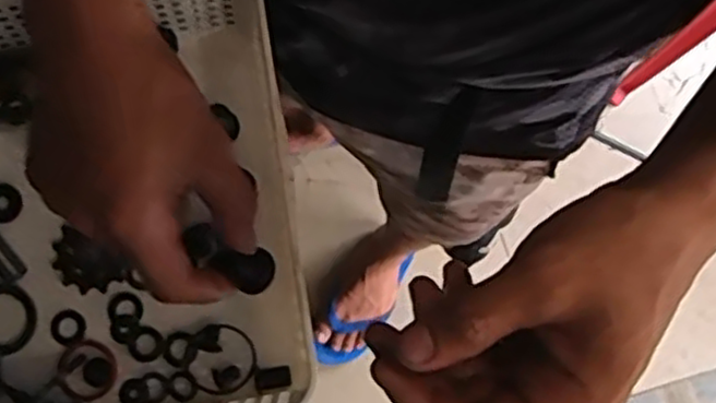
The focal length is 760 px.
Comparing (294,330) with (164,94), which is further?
(294,330)

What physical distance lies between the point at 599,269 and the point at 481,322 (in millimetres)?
46

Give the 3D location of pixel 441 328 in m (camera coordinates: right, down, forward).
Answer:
(0.031, 0.048, 0.295)

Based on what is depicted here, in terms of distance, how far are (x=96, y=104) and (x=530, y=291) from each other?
195 mm

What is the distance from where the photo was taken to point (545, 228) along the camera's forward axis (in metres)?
0.31

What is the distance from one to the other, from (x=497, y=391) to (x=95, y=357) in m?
0.25

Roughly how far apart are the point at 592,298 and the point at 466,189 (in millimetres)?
323

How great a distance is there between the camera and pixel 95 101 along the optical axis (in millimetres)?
322

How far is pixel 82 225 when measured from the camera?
32.8 cm

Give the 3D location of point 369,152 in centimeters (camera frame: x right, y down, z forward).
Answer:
(0.7, -3.9, 60.1)

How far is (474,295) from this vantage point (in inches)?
11.70

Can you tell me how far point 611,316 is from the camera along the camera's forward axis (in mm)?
288

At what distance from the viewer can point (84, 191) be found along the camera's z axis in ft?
1.07

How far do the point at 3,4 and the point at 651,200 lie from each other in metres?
0.34

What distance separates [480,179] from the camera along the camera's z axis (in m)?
0.59

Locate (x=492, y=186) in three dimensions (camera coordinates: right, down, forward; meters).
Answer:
(0.103, -0.013, 0.606)

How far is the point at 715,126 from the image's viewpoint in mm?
326

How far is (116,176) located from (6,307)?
0.17 m

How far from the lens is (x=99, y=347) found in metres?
0.44
